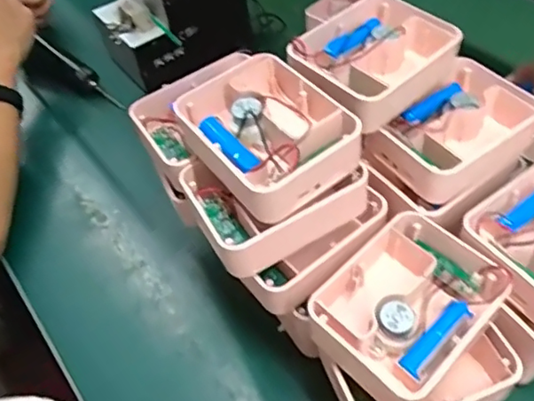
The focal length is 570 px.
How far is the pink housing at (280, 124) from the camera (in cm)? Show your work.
Edges: (215, 76), (325, 191)
Actual size ≈ 12.4 cm
Size in the image = √((325 - 215)² + (191 - 76)²) = 159 px
Distance from the camera = focal length · actual size / size in the image = 570 · 12.4 / 159 = 44.5 cm
